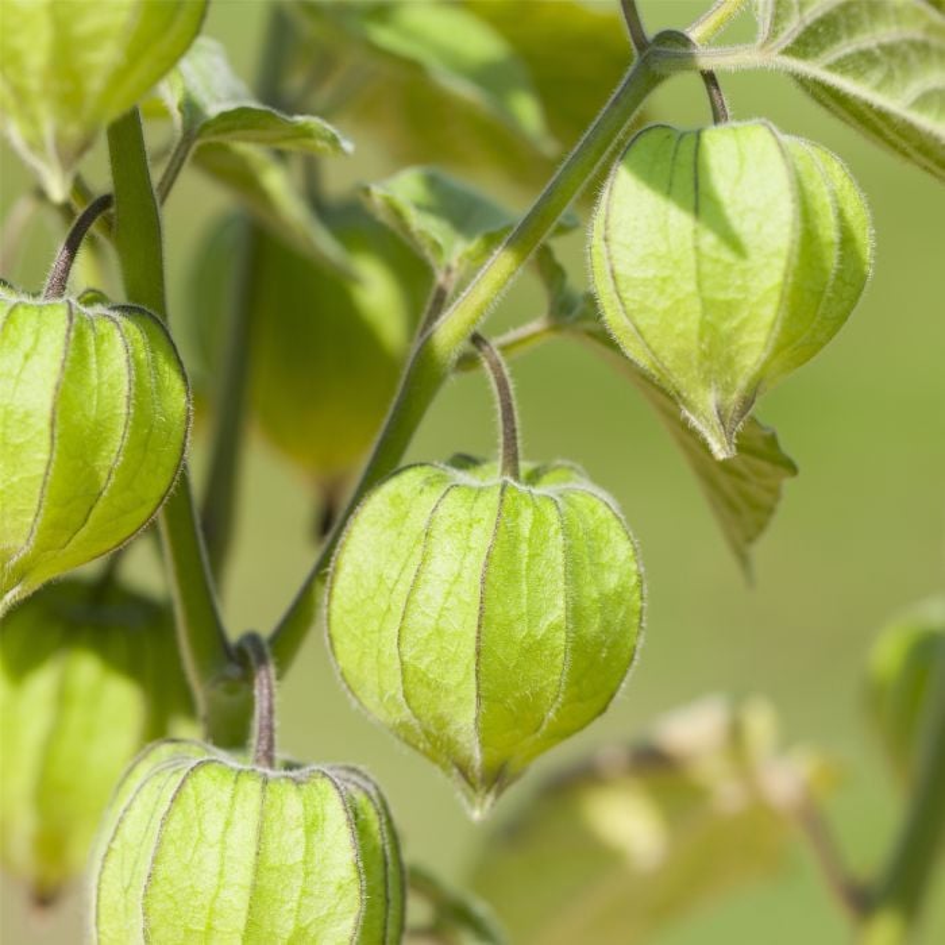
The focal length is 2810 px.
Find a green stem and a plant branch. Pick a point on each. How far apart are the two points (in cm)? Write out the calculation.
Green stem: at (178, 509), depth: about 30.1 cm
Plant branch: at (470, 317), depth: about 29.9 cm
Difference in the image plane: about 3.7 cm
Depth difference = 30.1 - 29.9 = 0.2 cm
Straight-line distance = sqrt(difference in the image plane^2 + depth difference^2) = sqrt(3.7^2 + 0.2^2) = 3.7 cm
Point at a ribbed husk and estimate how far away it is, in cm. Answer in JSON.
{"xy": [246, 855], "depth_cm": 29.2}
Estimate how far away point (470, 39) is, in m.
0.43
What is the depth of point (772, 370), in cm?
28.8
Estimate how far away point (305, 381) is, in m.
0.43
